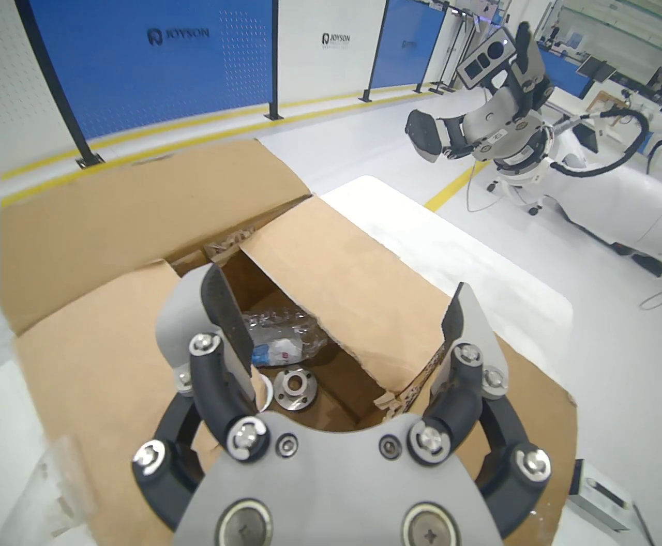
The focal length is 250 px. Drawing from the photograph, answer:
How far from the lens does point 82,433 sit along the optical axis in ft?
0.440

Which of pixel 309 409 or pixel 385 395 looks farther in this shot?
pixel 309 409

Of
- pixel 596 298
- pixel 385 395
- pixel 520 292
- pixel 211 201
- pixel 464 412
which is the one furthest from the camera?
pixel 596 298

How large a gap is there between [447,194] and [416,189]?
0.278 metres

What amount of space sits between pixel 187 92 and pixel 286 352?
85.28 inches

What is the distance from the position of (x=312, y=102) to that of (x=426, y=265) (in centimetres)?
272.4

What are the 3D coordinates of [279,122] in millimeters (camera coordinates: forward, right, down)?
(2252, -533, -1402)

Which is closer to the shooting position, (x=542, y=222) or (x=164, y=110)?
(x=164, y=110)

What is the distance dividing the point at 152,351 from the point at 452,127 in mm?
358

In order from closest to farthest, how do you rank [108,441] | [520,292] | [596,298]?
[108,441] → [520,292] → [596,298]

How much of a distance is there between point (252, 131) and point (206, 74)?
48.7 centimetres

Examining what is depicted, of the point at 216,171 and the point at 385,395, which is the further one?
the point at 216,171

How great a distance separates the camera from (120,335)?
17.1 cm

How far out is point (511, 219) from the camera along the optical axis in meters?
1.952

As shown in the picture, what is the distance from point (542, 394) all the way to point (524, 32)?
298 mm

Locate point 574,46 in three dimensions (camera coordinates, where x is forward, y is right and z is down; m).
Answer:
(3.448, 3.935, -3.759)

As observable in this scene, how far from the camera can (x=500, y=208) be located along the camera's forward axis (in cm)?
202.9

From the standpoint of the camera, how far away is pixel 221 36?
1.567 m

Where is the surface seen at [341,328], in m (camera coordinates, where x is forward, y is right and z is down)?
(0.228, 0.005, 0.051)

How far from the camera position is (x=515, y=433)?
68 mm

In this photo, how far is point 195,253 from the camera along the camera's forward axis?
0.242 m

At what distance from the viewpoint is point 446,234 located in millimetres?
576

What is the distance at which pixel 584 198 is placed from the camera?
6.148ft
